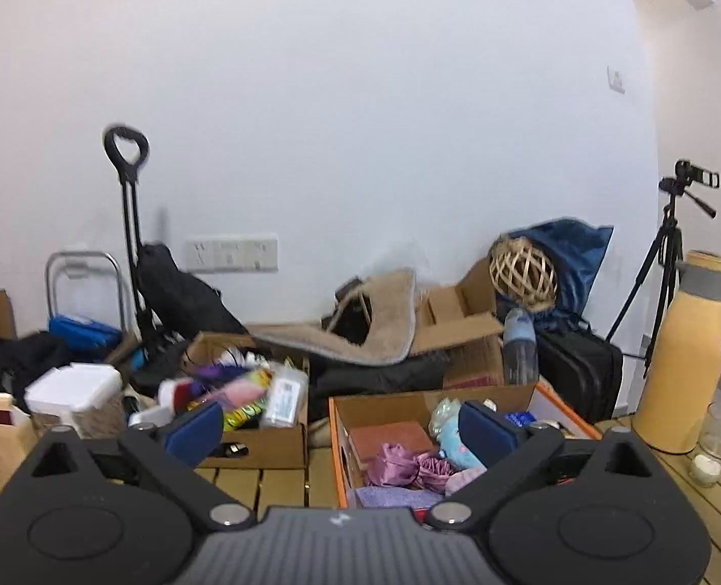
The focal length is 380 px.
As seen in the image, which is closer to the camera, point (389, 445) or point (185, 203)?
point (389, 445)

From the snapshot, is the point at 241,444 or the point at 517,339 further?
the point at 517,339

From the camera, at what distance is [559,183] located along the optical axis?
1.05 metres

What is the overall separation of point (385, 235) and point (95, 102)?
38.10 inches

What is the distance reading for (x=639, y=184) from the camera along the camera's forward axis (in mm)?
1086

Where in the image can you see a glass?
(717, 442)

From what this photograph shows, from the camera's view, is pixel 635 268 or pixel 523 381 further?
pixel 635 268

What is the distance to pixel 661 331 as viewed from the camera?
461 millimetres

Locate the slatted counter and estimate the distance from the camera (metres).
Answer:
(263, 485), 0.415 metres

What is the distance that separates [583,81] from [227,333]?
1354 millimetres

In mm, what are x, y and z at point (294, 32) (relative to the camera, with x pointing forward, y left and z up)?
(862, 174, 729)

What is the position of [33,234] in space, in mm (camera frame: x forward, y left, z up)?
(860, 1035, 203)

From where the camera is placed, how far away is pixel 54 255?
0.88 meters

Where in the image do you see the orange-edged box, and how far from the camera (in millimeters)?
(337,460), 367 millimeters

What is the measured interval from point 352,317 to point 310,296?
0.24m

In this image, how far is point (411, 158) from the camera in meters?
0.98

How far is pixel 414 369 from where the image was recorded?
563 millimetres

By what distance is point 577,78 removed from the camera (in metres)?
0.98

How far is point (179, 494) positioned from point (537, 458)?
8.0 cm

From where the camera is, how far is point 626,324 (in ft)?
3.84
